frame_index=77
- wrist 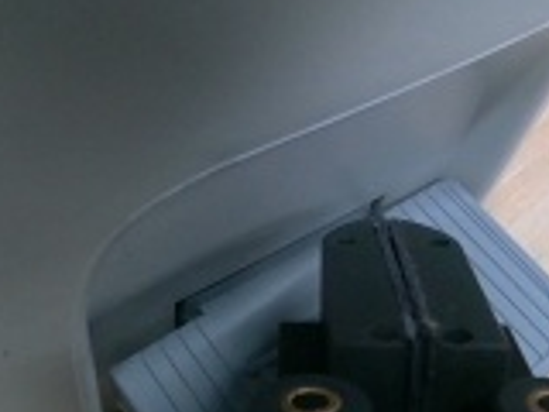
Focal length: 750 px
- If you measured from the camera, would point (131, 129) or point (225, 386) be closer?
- point (131, 129)
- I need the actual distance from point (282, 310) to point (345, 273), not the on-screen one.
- 0.012 m
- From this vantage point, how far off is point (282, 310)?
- 0.096 m
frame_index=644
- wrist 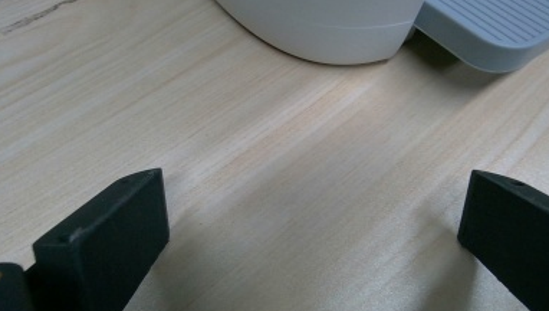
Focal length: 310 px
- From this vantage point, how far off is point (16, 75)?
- 0.132 m
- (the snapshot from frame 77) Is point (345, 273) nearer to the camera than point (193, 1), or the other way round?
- point (193, 1)
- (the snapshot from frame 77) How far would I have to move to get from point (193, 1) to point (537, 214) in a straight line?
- 0.136 m
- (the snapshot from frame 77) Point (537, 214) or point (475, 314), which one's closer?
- point (475, 314)
